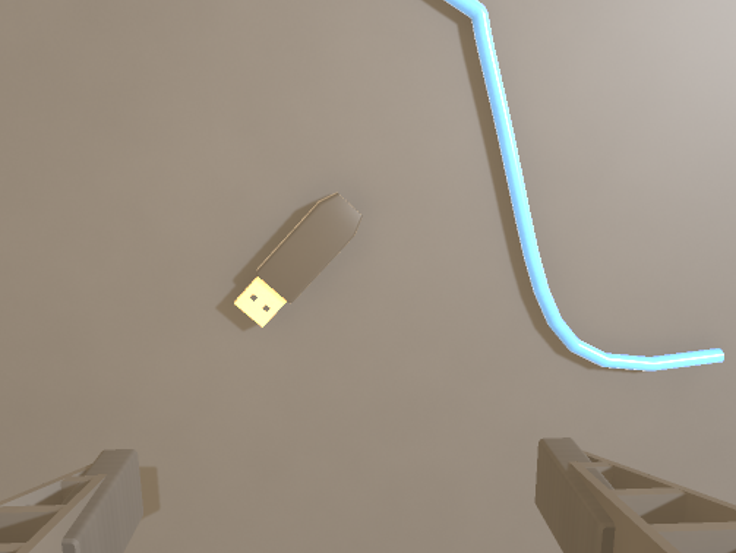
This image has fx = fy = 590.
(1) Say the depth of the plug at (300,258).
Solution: It's roughly 18.4cm from the lens.
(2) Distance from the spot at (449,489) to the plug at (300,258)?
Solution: Straight line: 10.2cm.
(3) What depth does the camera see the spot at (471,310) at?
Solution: The camera is 20.1cm from the spot at (471,310).
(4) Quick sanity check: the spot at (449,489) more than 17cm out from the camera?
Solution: yes
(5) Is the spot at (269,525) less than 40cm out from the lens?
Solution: yes
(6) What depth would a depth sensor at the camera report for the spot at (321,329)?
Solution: Maybe 19.8cm.
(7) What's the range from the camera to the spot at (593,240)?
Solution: 20.0cm from the camera.
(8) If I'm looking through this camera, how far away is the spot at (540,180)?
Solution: 19.4cm from the camera.
